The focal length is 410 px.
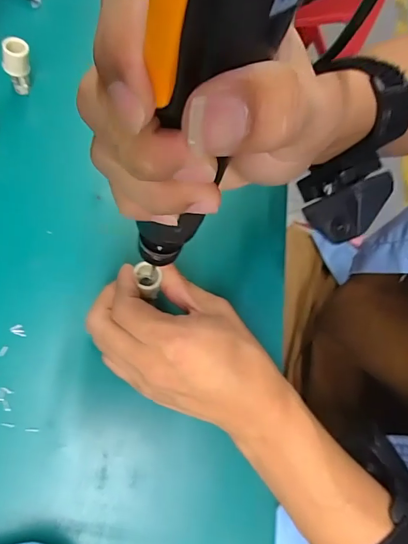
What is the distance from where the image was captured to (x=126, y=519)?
0.821 feet

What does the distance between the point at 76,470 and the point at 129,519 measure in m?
0.04

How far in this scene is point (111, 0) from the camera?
109 mm

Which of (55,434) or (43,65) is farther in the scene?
(43,65)

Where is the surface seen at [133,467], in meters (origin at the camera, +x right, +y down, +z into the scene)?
(-0.048, 0.128, 0.261)

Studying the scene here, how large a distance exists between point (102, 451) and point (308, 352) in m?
0.26

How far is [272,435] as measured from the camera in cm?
24.7

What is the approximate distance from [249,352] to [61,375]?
130 mm

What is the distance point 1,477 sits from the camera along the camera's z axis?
0.787 feet

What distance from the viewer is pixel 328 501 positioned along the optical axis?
243 millimetres

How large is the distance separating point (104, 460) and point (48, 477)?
0.123 feet

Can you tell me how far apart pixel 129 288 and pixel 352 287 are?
9.24 inches

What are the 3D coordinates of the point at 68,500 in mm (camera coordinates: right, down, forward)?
(-87, 146, 247)

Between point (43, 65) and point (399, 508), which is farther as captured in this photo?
point (43, 65)

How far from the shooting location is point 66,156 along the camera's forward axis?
326 millimetres

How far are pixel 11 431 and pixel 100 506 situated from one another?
75 millimetres

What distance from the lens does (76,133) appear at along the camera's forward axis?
336mm

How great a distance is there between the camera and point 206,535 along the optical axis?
25.9 centimetres

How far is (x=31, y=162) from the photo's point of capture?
1.032 ft

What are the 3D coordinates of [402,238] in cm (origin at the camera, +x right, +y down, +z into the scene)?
(14.5, -2.4, 34.8)

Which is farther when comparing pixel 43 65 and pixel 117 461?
pixel 43 65
